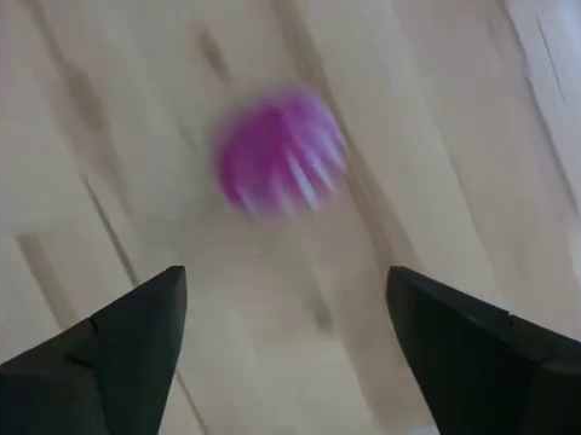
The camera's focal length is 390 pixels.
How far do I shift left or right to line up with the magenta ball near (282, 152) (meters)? Left 0.001 m.
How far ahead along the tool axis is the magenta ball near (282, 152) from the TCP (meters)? 0.093 m.
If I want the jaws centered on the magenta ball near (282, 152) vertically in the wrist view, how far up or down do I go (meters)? Up 0.019 m.
